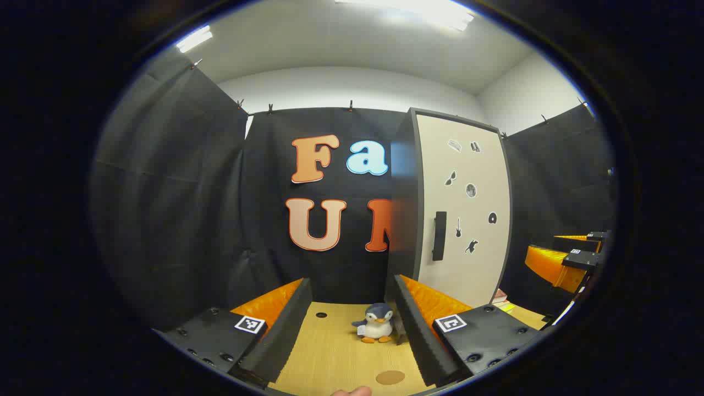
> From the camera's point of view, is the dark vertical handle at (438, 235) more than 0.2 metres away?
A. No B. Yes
B. Yes
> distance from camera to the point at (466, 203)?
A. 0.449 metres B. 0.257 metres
A. 0.449 metres
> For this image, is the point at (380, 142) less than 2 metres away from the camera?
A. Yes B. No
A. Yes
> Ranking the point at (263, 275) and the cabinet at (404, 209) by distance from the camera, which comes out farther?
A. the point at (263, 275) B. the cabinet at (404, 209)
A. the point at (263, 275)
